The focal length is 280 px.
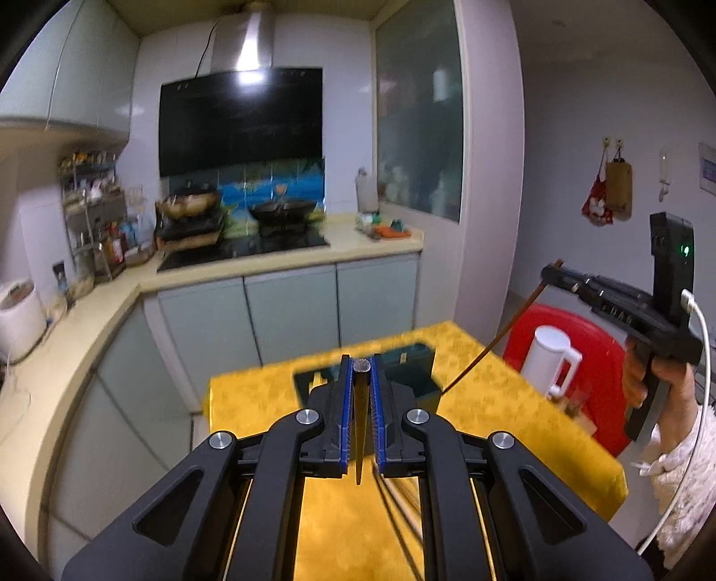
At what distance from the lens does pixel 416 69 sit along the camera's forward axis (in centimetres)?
90.1

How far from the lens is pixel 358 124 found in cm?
136.9

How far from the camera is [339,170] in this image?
145.4cm

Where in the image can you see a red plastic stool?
[595,348]

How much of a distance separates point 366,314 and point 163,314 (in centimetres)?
87.8

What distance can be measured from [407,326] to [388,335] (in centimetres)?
10.9

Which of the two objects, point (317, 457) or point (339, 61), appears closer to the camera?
point (317, 457)

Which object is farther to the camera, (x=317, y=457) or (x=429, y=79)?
(x=429, y=79)

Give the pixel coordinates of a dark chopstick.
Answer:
[358, 428]

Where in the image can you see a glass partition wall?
(425,119)

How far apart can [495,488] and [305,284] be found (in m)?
1.052

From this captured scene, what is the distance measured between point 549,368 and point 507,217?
1.945ft

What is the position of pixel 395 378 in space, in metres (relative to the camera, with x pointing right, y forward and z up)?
(0.056, 0.396, -0.121)

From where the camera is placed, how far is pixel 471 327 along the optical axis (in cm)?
112.4

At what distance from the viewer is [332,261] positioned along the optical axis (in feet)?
3.516

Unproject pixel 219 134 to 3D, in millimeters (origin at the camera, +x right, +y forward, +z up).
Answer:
(-664, 1035, 779)

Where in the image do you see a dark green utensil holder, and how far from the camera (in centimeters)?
(403, 372), 39.8 centimeters

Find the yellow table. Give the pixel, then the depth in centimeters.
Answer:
(492,393), 51.8 centimeters

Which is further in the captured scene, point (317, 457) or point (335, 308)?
point (335, 308)

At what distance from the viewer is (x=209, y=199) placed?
99.1cm

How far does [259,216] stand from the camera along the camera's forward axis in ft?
3.558

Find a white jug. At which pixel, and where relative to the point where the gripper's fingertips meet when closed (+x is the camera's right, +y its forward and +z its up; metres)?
(551, 354), offset (0.588, 0.546, -0.139)

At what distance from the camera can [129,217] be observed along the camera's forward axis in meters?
1.058
